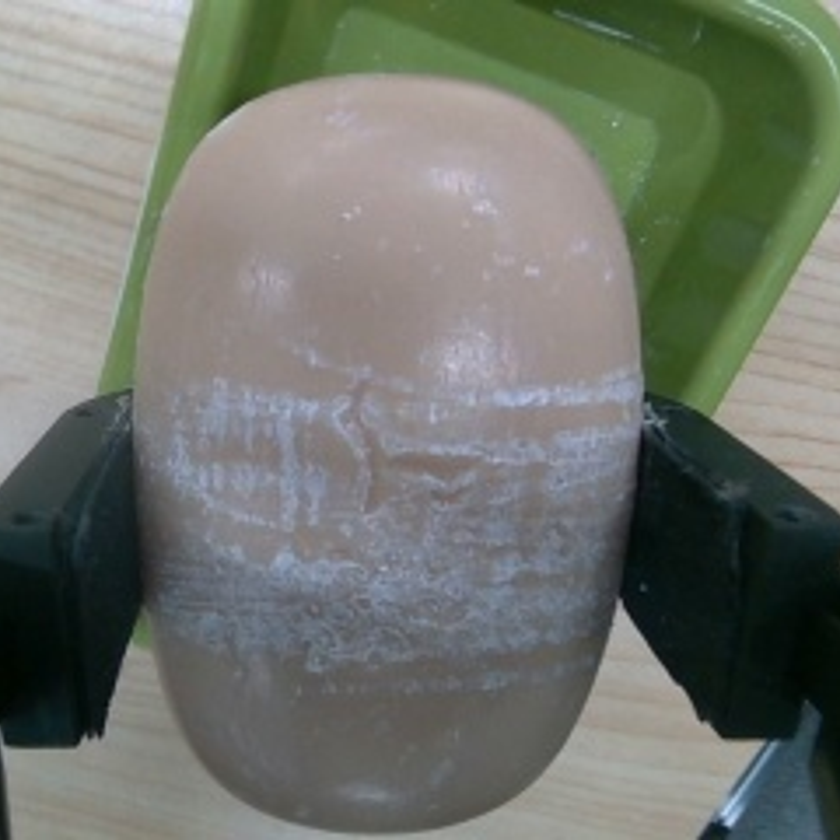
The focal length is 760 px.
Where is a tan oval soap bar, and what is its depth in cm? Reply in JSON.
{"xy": [390, 372], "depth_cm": 6.4}
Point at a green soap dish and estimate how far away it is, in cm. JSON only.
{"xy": [705, 92], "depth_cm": 12.5}
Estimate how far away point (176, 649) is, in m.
0.078
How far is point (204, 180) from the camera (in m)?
0.070
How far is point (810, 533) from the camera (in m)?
0.067
